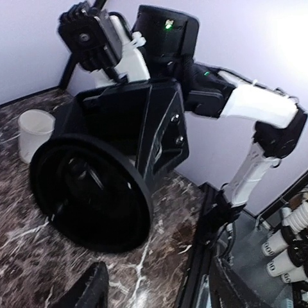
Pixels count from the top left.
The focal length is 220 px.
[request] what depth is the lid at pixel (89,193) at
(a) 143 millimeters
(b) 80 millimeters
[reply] (a) 143 millimeters
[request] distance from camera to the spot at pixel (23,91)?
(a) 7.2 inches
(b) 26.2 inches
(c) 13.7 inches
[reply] (b) 26.2 inches
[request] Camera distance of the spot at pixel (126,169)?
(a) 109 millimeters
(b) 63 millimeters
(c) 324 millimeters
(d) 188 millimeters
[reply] (a) 109 millimeters
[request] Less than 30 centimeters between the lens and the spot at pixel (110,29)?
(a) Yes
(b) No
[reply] (a) Yes
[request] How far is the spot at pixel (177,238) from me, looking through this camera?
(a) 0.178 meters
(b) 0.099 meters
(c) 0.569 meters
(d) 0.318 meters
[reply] (c) 0.569 meters
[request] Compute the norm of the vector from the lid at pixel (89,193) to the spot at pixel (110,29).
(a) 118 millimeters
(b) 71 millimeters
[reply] (a) 118 millimeters
